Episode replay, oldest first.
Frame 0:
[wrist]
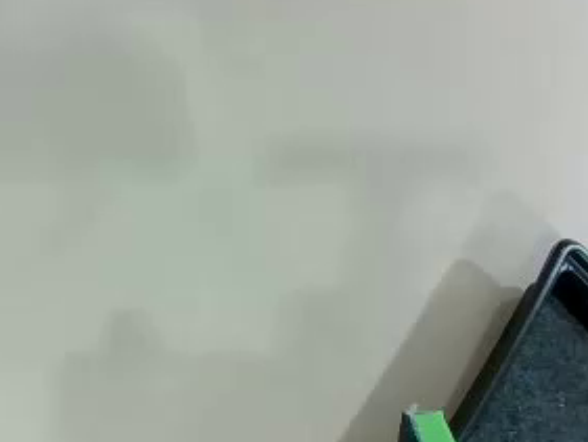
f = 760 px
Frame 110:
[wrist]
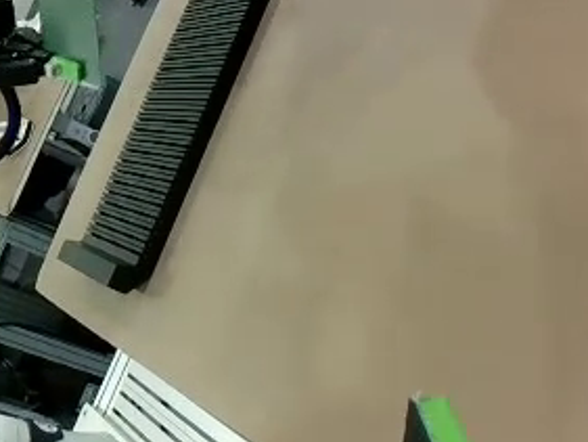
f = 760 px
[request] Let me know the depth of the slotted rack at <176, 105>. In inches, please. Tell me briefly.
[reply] Close to 37.6 in.
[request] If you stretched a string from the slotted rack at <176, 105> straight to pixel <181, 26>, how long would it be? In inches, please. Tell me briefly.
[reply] It comes to 5.9 in.
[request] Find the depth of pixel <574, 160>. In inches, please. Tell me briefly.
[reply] It's about 20.6 in away.
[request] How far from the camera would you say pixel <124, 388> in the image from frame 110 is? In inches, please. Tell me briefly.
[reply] That's 43.8 in.
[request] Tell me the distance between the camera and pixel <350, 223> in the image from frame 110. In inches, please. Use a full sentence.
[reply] Pixel <350, 223> in the image from frame 110 sits about 26.6 in away.
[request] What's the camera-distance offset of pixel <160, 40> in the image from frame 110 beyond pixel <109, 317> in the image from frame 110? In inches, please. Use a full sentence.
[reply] Pixel <160, 40> in the image from frame 110 sits 7.9 in further back.
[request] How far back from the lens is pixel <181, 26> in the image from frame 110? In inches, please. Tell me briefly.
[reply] Depth: 40.6 in.
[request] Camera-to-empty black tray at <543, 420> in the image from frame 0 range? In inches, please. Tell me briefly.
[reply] That's 11.0 in.
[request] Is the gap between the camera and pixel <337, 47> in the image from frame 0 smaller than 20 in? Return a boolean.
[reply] true
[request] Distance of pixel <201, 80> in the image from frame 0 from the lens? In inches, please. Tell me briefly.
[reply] About 10.4 in from the camera.
